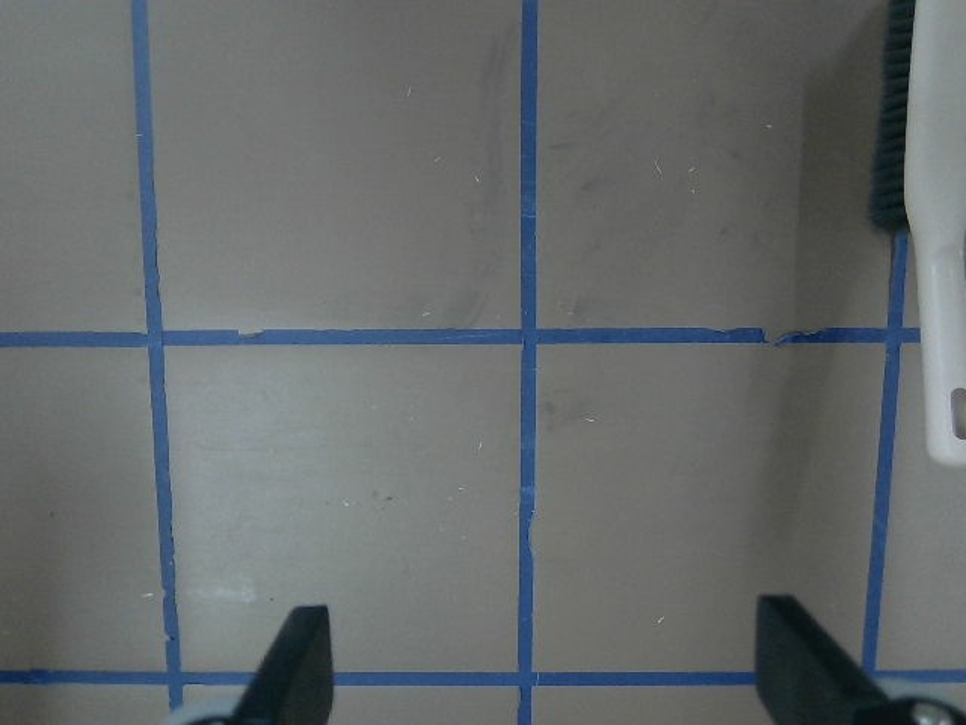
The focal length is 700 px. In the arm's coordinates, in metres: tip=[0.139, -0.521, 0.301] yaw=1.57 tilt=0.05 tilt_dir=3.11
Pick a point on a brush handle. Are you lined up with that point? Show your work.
Brush handle: at (938, 71)
Spot straight below the gripper: (508, 425)
Gap right in the image ≈ 0.237 m
Gap up in the image ≈ 0.199 m
Image right, in the arm's axes = (cos(yaw), sin(yaw)) = (cos(1.57), sin(1.57)) = (0.001, 1.000)
Image up, in the arm's axes = (-sin(yaw), cos(yaw)) = (-1.000, 0.001)
Move = gap right × image right + gap up × image up = 0.237 × (0.001, 1.000) + 0.199 × (-1.000, 0.001) = (-0.199, 0.237) m
New position = tip + move = (0.139, -0.521) + (-0.199, 0.237) = (-0.060, -0.284) m
Length of the move = √((-0.199)² + 0.237²) = 0.309 m
Lined up (within 0.02 m)? 0.309 ≥ 0.02, so no
